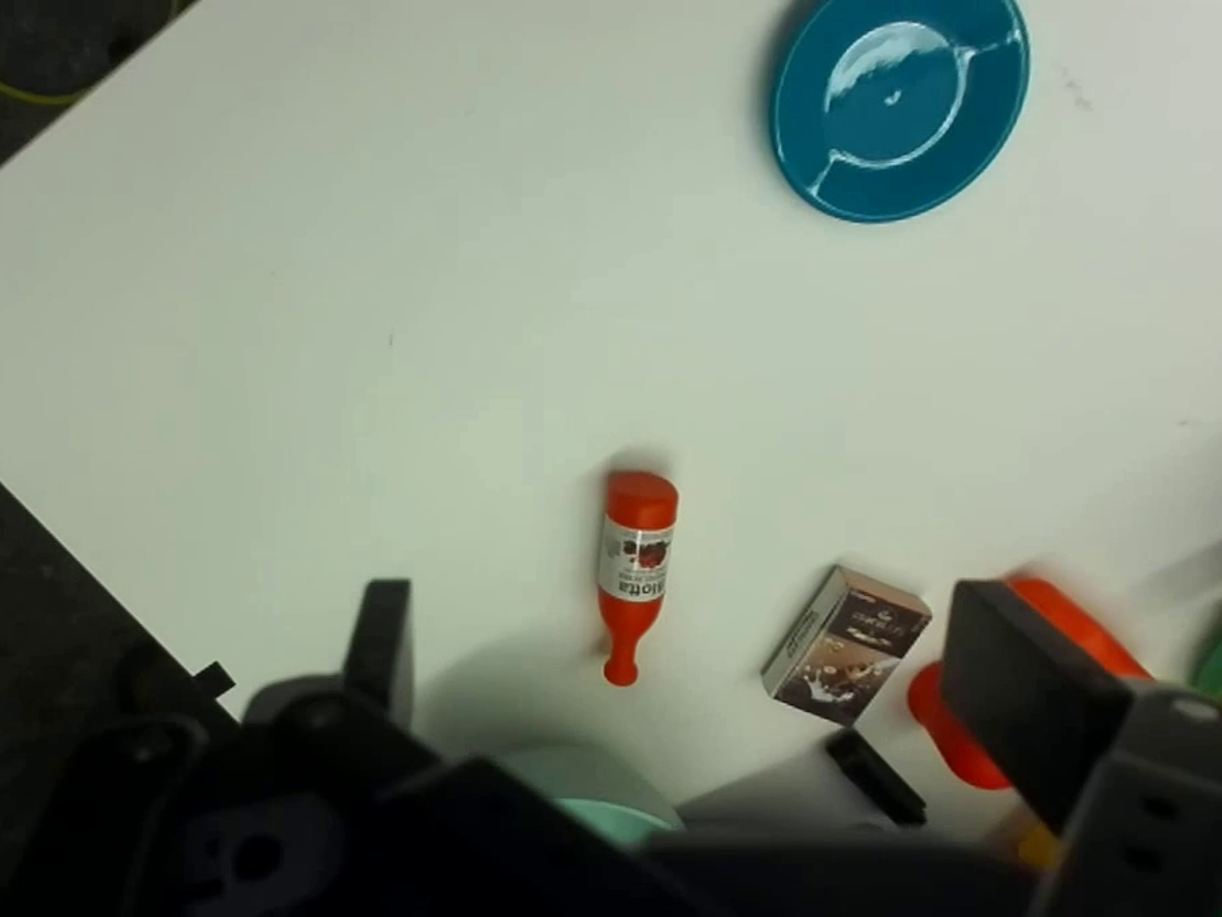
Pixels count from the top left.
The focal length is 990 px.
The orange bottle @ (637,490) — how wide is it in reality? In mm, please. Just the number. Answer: 32
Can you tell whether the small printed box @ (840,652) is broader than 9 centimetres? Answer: nope
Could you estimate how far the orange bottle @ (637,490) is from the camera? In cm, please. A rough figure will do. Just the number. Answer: 46
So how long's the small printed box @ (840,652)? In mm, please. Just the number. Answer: 79
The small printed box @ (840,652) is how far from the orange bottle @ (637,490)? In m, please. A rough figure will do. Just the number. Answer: 0.14
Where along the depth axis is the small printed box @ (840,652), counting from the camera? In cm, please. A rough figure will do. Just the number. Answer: 50
